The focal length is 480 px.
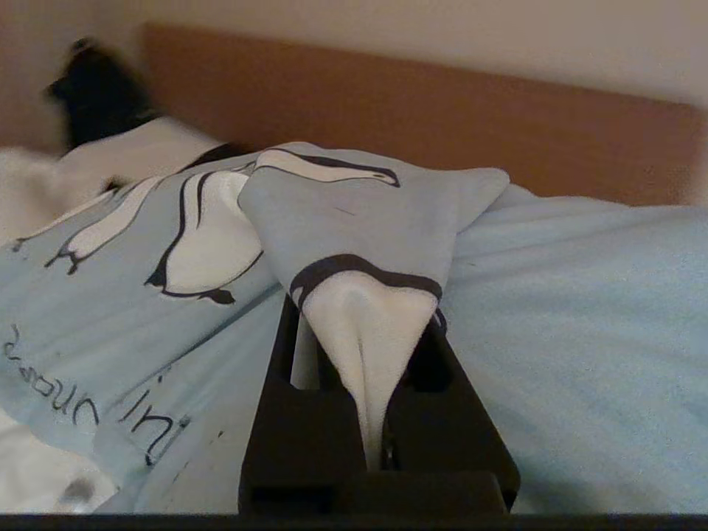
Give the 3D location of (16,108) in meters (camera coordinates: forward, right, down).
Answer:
(1.859, -1.402, -0.651)

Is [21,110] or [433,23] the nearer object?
[433,23]

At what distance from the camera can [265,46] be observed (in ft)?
3.62

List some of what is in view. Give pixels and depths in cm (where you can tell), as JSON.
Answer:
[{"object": "headboard", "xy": [431, 125], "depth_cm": 82.3}, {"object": "penguin pillow", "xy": [136, 244]}]

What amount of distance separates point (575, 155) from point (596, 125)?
4.5cm

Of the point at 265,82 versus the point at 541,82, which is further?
the point at 265,82

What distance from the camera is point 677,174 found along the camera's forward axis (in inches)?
23.09

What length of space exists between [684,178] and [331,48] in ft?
2.13

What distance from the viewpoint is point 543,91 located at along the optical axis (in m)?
0.66

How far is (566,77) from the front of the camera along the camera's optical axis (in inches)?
25.28

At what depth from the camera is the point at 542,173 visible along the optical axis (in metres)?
0.70

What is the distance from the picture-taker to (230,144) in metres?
1.36

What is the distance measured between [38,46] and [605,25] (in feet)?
6.81

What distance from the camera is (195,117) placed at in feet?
4.92

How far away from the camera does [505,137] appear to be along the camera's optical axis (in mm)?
725

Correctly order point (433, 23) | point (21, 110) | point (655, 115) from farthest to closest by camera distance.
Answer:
1. point (21, 110)
2. point (433, 23)
3. point (655, 115)

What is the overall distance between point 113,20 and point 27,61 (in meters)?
0.43

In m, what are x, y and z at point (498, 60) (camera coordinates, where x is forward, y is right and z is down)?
(0.702, 0.204, -0.294)
